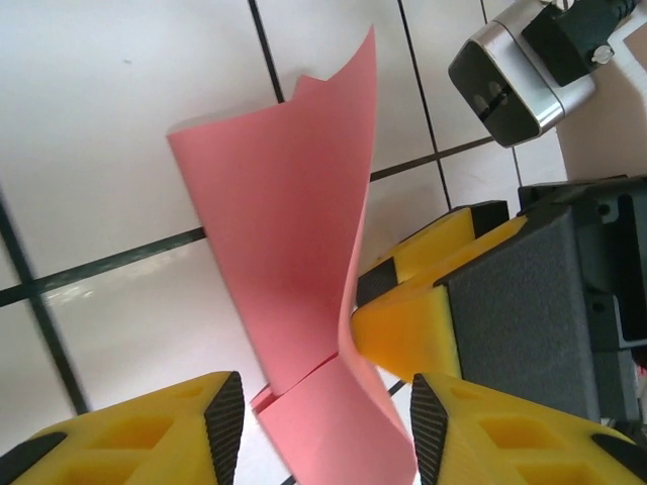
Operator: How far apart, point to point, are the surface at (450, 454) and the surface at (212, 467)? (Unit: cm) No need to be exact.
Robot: 4 cm
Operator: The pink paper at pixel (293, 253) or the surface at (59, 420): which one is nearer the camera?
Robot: the surface at (59, 420)
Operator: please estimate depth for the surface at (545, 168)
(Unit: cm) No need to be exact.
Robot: 33 cm
